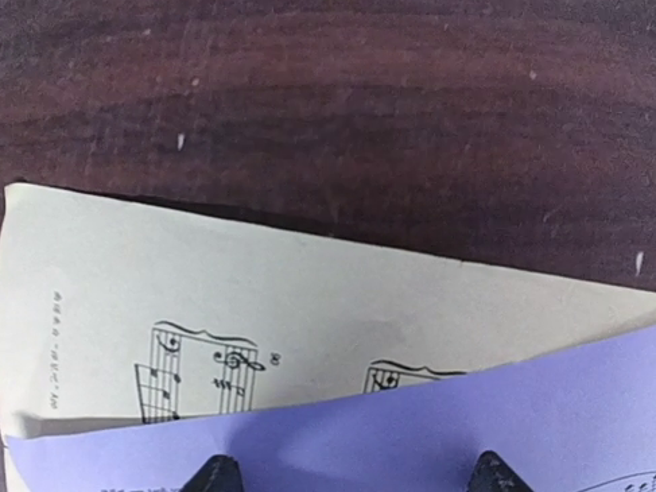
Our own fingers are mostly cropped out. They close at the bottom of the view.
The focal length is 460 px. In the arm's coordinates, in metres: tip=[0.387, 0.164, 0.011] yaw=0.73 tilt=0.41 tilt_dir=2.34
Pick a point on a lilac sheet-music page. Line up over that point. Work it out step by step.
Lilac sheet-music page: at (474, 440)
Where the gripper would land: (353, 476)
Gap right in the image ≈ 0.028 m
Gap up in the image ≈ 0.007 m
Image right, in the arm's axes = (cos(yaw), sin(yaw)) = (cos(0.73), sin(0.73)) = (0.745, 0.667)
Image up, in the arm's axes = (-sin(yaw), cos(yaw)) = (-0.667, 0.745)
Move = gap right × image right + gap up × image up = 0.028 × (0.745, 0.667) + 0.007 × (-0.667, 0.745) = (0.016, 0.024) m
New position = tip + move = (0.387, 0.164) + (0.016, 0.024) = (0.403, 0.188) m
Length of the move = √(0.016² + 0.024²) = 0.029 m
Lined up before moving (within 0.02 m)? 0.029 ≥ 0.02, so no
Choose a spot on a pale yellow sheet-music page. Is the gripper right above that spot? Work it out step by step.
Pale yellow sheet-music page: at (179, 278)
Where the gripper would land: (353, 476)
Gap right in the image ≈ -0.036 m
Gap up in the image ≈ 0.045 m
Image right, in the arm's axes = (cos(yaw), sin(yaw)) = (cos(0.73), sin(0.73)) = (0.745, 0.667)
Image up, in the arm's axes = (-sin(yaw), cos(yaw)) = (-0.667, 0.745)
Move = gap right × image right + gap up × image up = -0.036 × (0.745, 0.667) + 0.045 × (-0.667, 0.745) = (-0.057, 0.010) m
New position = tip + move = (0.387, 0.164) + (-0.057, 0.010) = (0.330, 0.174) m
Length of the move = √((-0.057)² + 0.010²) = 0.058 m
Lined up (within 0.02 m)? 0.058 ≥ 0.02, so no
